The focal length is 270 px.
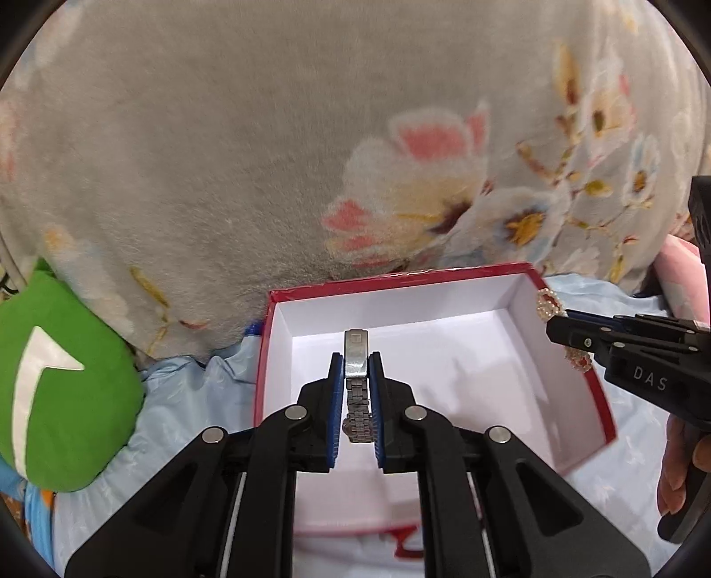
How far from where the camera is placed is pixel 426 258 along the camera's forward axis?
1.071 feet

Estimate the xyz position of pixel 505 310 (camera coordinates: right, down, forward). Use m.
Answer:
(0.218, 0.032, 0.358)

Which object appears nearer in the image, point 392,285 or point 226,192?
point 226,192

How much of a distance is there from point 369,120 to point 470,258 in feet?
0.749

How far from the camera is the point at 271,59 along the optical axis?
5.64 inches

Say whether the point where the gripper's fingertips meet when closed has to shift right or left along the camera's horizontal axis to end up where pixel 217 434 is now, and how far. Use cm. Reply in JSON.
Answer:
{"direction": "left", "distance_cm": 4.1}

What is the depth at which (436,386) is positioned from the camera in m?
0.293

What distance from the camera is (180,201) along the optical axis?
8.09 inches

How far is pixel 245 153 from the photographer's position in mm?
195

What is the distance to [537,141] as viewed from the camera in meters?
0.220

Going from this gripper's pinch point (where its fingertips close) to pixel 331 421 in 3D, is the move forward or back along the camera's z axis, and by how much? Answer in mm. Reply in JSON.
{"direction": "back", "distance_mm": 53}

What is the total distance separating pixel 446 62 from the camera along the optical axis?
0.521 feet

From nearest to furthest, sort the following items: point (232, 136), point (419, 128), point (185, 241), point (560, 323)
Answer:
point (560, 323) → point (232, 136) → point (419, 128) → point (185, 241)

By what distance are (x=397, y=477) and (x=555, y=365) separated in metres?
0.221

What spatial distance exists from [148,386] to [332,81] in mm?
454

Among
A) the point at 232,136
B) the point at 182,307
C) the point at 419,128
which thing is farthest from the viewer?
the point at 182,307

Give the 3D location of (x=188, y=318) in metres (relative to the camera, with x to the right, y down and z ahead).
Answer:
(-0.211, 0.037, 0.297)

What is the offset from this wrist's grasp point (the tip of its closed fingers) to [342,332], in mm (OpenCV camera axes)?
(-17, 24, 228)

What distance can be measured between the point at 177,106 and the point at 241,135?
64 mm

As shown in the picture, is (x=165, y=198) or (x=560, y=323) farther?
(x=165, y=198)

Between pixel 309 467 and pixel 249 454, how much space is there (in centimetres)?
1.8

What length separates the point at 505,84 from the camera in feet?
0.570

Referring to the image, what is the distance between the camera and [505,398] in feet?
0.882

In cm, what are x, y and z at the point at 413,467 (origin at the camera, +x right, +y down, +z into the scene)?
(1.7, 5.2, 6.6)

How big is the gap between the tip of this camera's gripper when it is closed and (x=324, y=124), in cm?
17.9

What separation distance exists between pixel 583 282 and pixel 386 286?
410 mm

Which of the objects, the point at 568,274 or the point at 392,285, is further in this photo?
the point at 568,274
